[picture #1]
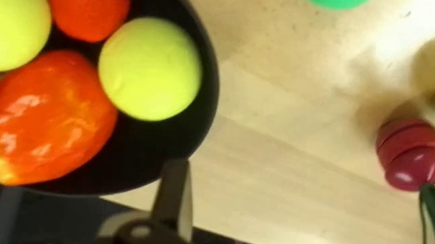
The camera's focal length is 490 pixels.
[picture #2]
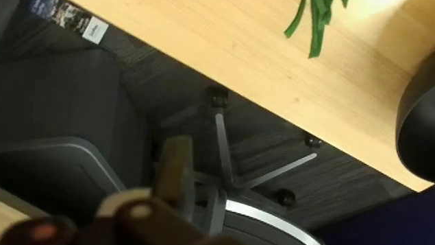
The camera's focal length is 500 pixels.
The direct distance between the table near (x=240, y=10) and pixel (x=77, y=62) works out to 45.8 in.
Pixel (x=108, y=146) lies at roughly 53.3 in from the camera.
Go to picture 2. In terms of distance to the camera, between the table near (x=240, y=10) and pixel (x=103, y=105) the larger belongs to pixel (x=103, y=105).
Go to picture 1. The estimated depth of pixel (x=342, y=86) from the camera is 14.5 in.
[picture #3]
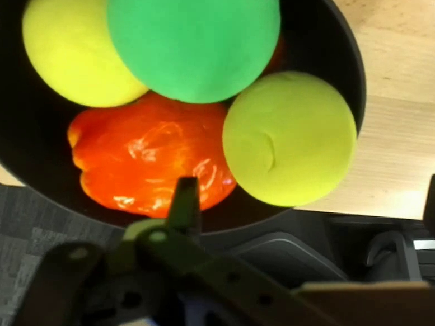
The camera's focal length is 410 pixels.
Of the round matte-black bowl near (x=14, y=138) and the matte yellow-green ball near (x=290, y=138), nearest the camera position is the matte yellow-green ball.
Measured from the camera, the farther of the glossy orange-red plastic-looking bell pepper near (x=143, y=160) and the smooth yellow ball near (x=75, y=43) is the glossy orange-red plastic-looking bell pepper.
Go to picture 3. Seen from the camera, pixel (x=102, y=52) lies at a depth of 6.7 in.
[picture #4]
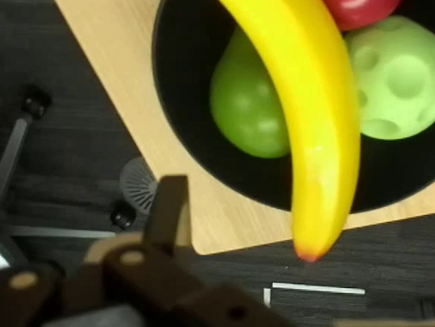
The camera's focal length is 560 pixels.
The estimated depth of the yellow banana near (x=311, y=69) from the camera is 9.3 in.
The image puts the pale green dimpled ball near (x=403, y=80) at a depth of 10.4 in.
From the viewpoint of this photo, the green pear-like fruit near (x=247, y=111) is 11.4 in away.
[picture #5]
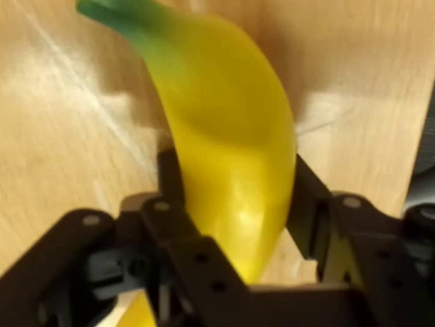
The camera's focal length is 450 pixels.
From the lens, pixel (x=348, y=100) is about 5.8 in away.
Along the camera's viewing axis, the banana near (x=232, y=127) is 4.9 in out.
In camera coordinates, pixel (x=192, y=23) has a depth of 4.6 in.
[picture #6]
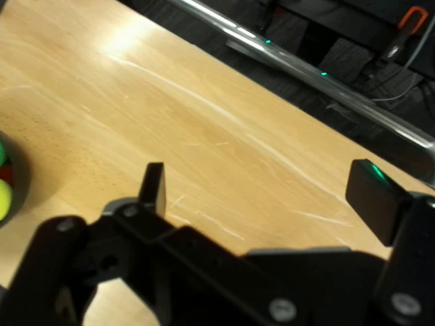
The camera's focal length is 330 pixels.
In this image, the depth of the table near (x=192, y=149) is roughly 18.6 in.
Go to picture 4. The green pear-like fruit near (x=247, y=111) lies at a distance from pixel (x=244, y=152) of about 1.3 in.
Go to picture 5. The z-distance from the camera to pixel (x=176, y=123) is 5.1 in.
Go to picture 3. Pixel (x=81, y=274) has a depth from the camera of 3.8 in.
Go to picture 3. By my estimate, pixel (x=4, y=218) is 71.6 in from the camera.
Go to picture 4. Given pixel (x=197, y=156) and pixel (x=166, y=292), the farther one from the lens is pixel (x=197, y=156).
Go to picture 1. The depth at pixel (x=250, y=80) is 14.2 in.
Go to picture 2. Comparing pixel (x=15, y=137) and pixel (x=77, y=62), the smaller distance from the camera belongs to pixel (x=15, y=137).
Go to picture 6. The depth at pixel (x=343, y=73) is 49.4 in.
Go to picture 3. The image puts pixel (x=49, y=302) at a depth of 3.5 in.
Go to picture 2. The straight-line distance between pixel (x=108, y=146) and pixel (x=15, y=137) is 8.7 in.
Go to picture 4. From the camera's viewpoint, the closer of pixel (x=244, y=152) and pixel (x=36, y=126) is pixel (x=244, y=152).
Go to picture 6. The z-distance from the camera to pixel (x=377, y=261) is 3.6 in.
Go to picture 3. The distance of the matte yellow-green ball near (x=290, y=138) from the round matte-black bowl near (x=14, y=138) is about 5.1 in.
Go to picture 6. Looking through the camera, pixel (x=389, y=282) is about 2.9 in away.
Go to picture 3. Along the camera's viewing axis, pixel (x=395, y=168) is 11.8 in out.
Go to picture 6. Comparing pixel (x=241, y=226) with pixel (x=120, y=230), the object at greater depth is pixel (x=241, y=226).
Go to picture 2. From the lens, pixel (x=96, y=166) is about 50.5 in away.
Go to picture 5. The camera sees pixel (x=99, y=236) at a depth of 4.2 in.
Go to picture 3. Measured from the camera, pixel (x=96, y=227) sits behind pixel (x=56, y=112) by 64.8 in.
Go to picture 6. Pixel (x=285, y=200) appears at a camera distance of 17.9 in.
